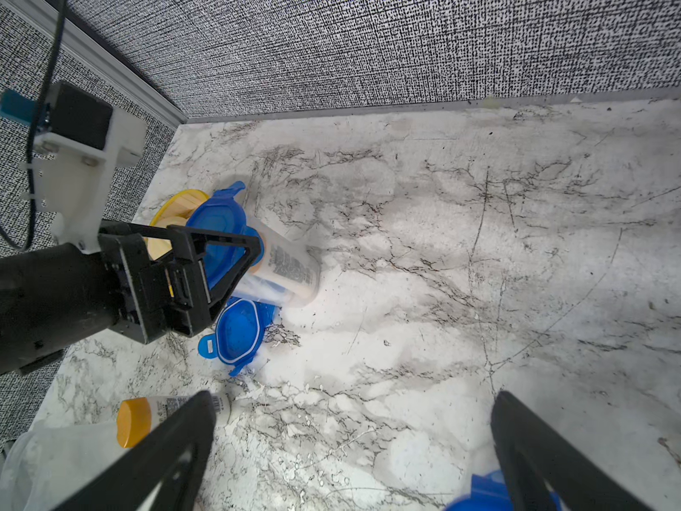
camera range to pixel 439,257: 309 mm
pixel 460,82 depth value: 327 mm
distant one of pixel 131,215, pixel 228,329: Pixel 131,215
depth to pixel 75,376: 581 mm
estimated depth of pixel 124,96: 674 mm
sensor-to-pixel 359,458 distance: 287 mm
